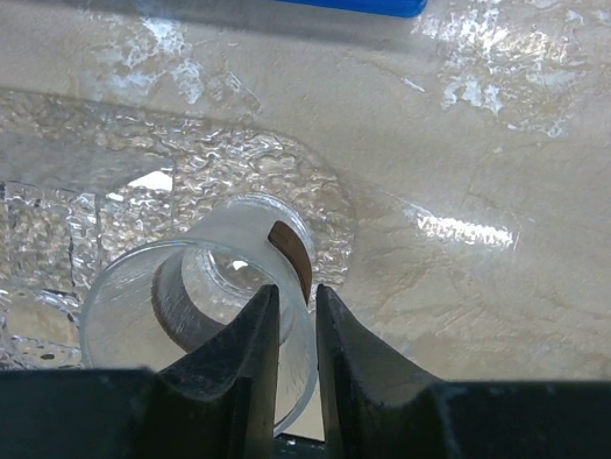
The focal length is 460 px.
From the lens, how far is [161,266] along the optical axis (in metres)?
0.198

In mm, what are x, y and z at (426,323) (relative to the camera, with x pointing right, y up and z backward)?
(70, -54, -266)

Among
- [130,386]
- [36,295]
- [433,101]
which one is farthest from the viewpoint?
[433,101]

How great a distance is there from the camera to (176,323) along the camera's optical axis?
0.683 ft

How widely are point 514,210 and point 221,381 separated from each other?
21.2cm

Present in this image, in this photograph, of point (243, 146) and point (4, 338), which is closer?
point (4, 338)

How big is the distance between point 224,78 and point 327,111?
5.6cm

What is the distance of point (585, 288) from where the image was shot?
25.0 cm

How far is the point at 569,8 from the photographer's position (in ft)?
0.695

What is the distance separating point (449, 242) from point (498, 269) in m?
0.032

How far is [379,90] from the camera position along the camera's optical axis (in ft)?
0.757

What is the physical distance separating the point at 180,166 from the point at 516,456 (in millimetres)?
242

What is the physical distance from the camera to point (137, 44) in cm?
23.6

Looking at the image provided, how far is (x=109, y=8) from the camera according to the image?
23.2 centimetres

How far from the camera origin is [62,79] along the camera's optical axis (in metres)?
0.245

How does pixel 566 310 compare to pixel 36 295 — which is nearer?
pixel 36 295

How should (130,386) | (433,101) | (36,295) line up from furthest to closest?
(433,101) → (36,295) → (130,386)

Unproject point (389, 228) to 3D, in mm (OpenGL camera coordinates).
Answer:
(46, 0, -251)

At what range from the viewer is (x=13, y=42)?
0.792 ft

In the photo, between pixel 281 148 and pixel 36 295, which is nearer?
pixel 36 295

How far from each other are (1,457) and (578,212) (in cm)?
26.6

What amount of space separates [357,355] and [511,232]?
18.9 cm

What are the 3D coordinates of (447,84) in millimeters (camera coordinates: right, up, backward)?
(70, 71, -227)
